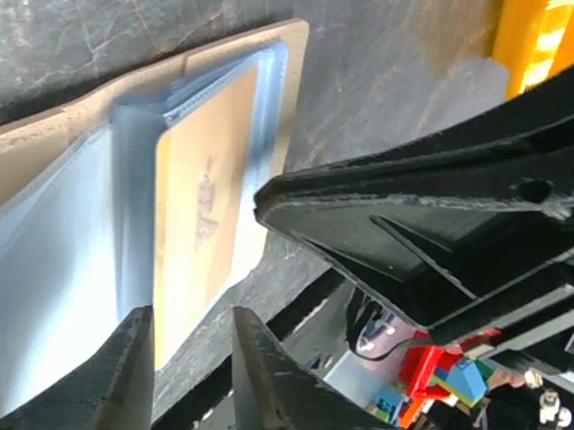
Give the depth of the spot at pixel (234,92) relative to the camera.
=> 17.0 centimetres.
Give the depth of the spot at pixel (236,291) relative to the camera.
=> 25.9 centimetres.
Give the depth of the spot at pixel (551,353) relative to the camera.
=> 43.5 centimetres.
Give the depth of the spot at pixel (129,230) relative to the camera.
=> 15.7 centimetres.
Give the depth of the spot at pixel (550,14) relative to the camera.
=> 39.2 centimetres.
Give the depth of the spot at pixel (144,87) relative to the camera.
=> 14.6 centimetres.
